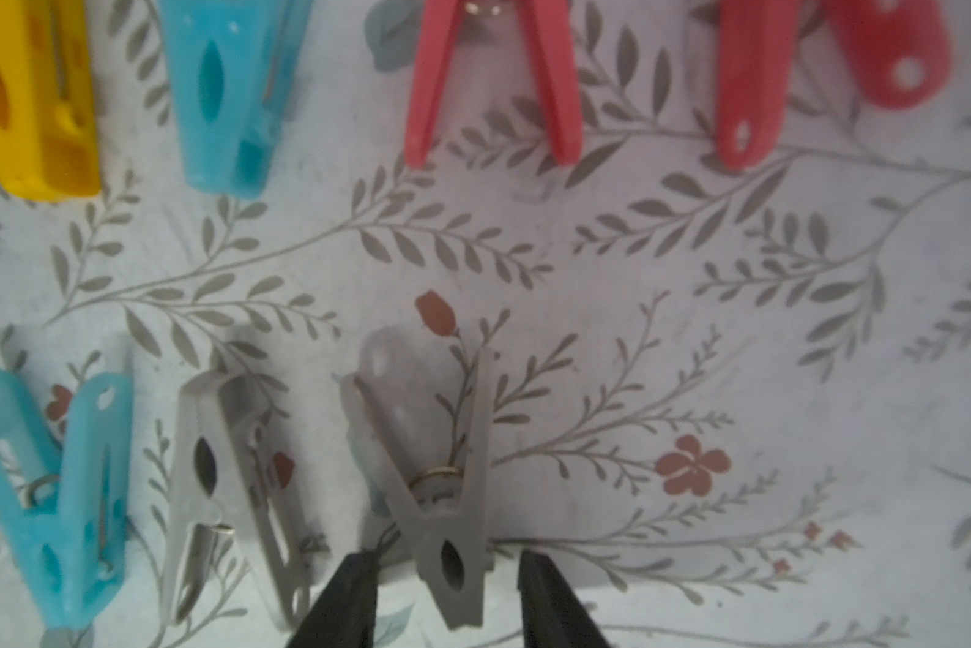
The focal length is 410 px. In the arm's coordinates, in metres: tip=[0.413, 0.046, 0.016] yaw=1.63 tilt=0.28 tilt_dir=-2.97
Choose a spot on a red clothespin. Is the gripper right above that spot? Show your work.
Red clothespin: pixel (558, 81)
Going straight down, the gripper lands at: (448, 580)
Gap right in the picture: about 0.018 m
Gap up in the picture: about 0.094 m
Picture right, in the arm's axes = (cos(yaw), sin(yaw)) = (cos(1.63), sin(1.63)) = (-0.059, 0.998)
Picture up, in the arm's axes = (-sin(yaw), cos(yaw)) = (-0.998, -0.059)
Move = gap right * picture right + gap up * picture up = 0.018 * (-0.059, 0.998) + 0.094 * (-0.998, -0.059) = (-0.095, 0.012) m
Target = tip + move = (0.413, 0.046) + (-0.095, 0.012) = (0.318, 0.058) m
Length of the move = sqrt((-0.095)^2 + 0.012^2) = 0.096 m
Lined up (within 0.02 m)? 0.096 >= 0.02, so no
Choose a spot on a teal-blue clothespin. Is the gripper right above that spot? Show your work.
Teal-blue clothespin: pixel (232, 27)
Going straight down, the gripper lands at: (448, 580)
Gap right in the picture: about -0.034 m
Gap up in the picture: about 0.101 m
Picture right, in the arm's axes = (cos(yaw), sin(yaw)) = (cos(1.63), sin(1.63)) = (-0.059, 0.998)
Picture up, in the arm's axes = (-sin(yaw), cos(yaw)) = (-0.998, -0.059)
Move = gap right * picture right + gap up * picture up = -0.034 * (-0.059, 0.998) + 0.101 * (-0.998, -0.059) = (-0.099, -0.040) m
Target = tip + move = (0.413, 0.046) + (-0.099, -0.040) = (0.314, 0.006) m
Length of the move = sqrt((-0.099)^2 + (-0.040)^2) = 0.107 m
Lined up (within 0.02 m)? 0.107 >= 0.02, so no
